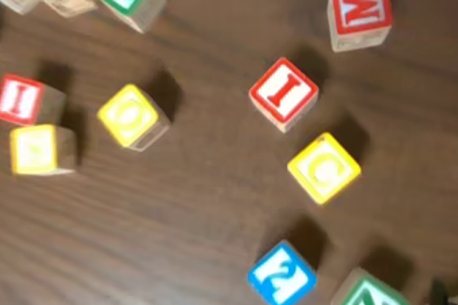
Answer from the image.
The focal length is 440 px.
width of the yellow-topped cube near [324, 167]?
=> 31 millimetres.
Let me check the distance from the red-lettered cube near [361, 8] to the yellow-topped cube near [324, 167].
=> 91 millimetres.
